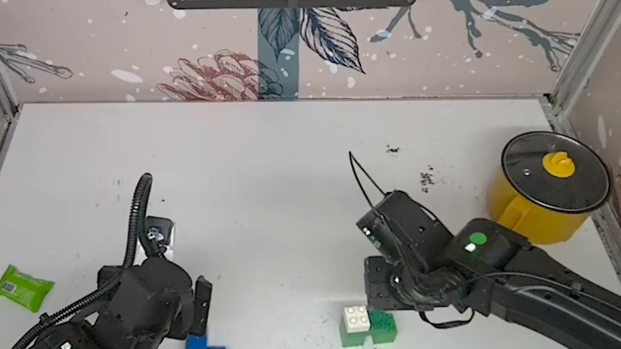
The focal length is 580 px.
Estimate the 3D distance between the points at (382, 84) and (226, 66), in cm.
33.6
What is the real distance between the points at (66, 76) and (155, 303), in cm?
78.8
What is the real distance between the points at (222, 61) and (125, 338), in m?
0.744
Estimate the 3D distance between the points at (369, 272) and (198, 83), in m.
0.658
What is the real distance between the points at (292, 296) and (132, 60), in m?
0.585
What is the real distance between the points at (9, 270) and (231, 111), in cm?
54.6
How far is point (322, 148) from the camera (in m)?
1.153
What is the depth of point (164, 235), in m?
0.672
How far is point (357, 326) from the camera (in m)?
0.843
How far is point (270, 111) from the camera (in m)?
1.266
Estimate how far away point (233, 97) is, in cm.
126.8
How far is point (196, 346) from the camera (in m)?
0.869
